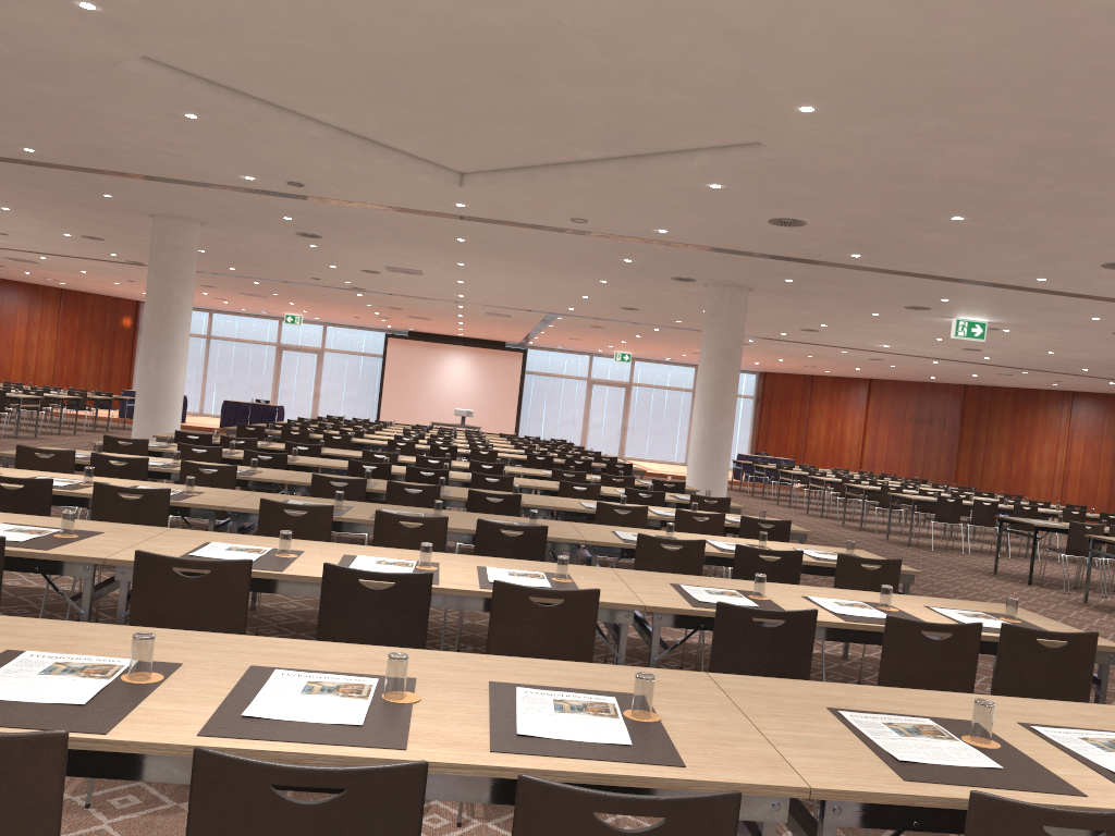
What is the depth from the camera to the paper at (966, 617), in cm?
476.8
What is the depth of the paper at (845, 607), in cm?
469.4
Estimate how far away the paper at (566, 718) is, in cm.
255.4
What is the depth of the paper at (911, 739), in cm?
267.2
